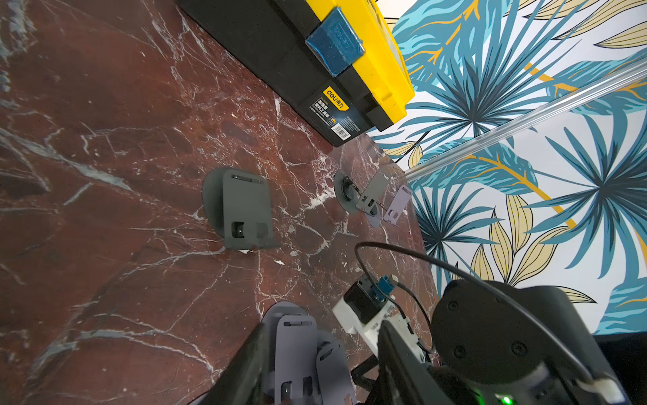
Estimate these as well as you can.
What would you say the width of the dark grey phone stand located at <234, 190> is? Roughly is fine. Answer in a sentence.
A grasp on the dark grey phone stand located at <234, 190> requires a jaw opening of about 7 cm.
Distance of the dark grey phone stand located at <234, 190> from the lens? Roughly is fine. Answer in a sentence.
The dark grey phone stand located at <234, 190> appears at a camera distance of 24 cm.
